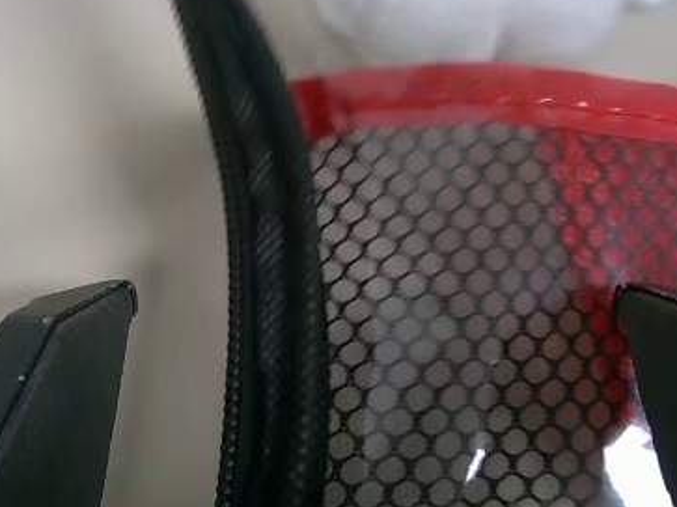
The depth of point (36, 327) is 75 millimeters.
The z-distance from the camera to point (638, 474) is 96 millimeters.
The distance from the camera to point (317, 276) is 95 millimeters.
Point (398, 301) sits 101 millimeters from the camera.
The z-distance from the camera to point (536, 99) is 110 millimeters.
